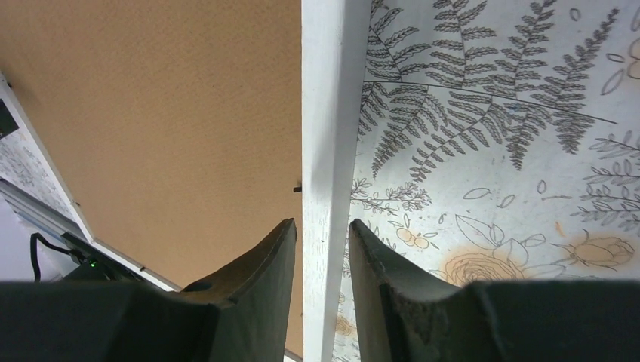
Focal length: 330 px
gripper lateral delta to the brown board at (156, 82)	Left 10 centimeters.
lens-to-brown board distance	19 centimeters.
